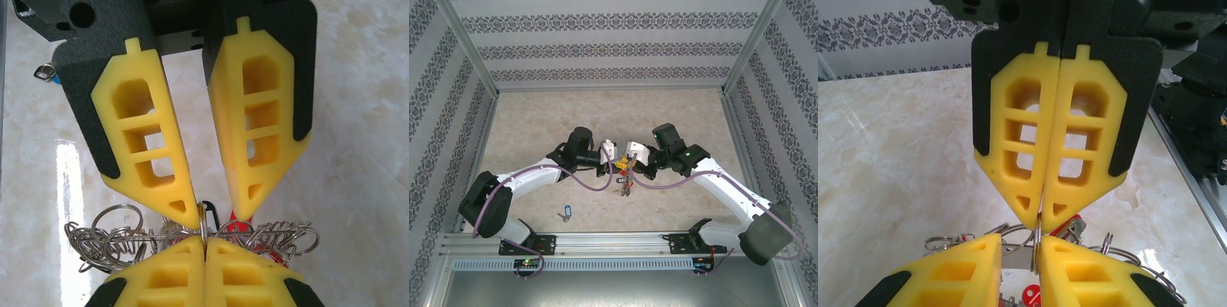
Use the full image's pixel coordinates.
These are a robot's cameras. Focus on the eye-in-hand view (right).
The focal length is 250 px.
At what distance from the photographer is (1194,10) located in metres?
0.071

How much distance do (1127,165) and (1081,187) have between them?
17mm

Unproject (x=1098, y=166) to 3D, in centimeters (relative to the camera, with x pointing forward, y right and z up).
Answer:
(8.2, 2.6, -0.4)

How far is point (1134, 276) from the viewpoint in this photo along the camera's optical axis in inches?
2.48

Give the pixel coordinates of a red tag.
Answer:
(1063, 225)

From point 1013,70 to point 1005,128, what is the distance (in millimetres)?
19

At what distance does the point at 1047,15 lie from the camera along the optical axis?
69 mm

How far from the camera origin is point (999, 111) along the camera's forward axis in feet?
0.267

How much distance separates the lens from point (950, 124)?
0.429m

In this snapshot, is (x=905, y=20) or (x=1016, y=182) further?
(x=905, y=20)

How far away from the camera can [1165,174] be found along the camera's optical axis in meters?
0.316

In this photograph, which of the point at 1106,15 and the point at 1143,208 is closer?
the point at 1106,15

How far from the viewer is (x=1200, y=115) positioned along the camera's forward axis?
32.7 centimetres

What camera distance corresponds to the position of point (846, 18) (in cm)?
56.5

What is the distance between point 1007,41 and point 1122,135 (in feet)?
0.145

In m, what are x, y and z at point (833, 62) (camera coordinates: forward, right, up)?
(0.638, -0.474, 0.239)

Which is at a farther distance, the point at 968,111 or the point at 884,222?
the point at 968,111

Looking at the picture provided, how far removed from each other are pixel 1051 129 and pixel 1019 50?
0.025 meters
